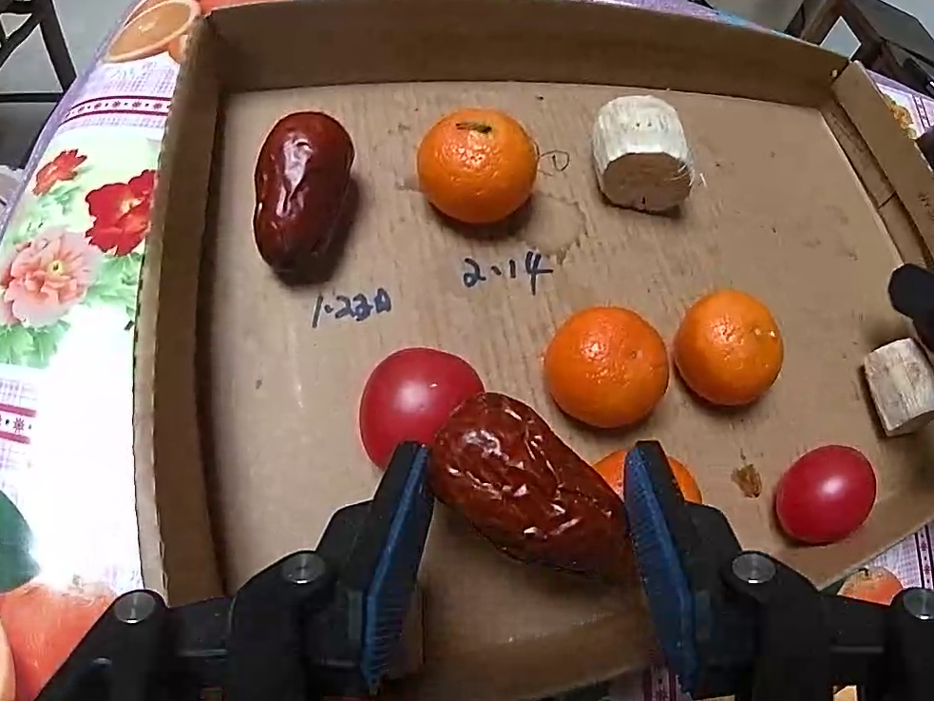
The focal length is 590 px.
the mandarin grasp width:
1.4 inches
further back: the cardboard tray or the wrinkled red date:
the cardboard tray
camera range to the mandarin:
6.4 inches
